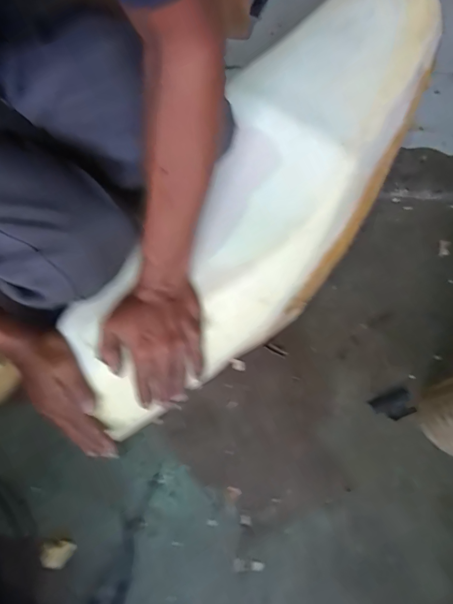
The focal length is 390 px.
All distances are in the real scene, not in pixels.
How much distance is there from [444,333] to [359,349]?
126 millimetres

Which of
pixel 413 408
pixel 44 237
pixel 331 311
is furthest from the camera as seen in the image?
pixel 331 311

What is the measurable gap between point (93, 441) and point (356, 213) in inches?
17.10

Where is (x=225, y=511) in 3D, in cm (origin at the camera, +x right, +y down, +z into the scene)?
(-0.1, 24.6, 47.4)

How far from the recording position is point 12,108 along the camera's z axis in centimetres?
42.0

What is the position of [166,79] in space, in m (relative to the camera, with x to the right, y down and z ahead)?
(-0.046, -0.173, 0.292)

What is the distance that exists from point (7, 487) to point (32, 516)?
0.047 meters

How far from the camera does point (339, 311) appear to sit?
56.7 cm

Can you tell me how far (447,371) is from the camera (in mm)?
532

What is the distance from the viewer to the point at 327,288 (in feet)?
1.894

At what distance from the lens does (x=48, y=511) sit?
47.9 cm

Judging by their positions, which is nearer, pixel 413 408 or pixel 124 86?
pixel 124 86

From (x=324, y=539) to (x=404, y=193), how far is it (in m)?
0.525

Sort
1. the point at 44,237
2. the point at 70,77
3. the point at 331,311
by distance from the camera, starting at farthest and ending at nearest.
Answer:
1. the point at 331,311
2. the point at 70,77
3. the point at 44,237

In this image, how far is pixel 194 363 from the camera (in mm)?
478

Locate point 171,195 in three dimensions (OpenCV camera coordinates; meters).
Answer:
(-0.053, -0.103, 0.367)

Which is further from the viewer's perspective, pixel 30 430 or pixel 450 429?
pixel 30 430

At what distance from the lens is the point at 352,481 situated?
1.593ft

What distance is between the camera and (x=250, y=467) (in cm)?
49.3

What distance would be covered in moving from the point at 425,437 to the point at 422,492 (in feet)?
0.206

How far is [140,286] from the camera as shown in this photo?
43.5cm

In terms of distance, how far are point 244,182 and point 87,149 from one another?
0.196m

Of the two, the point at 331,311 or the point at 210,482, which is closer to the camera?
the point at 210,482
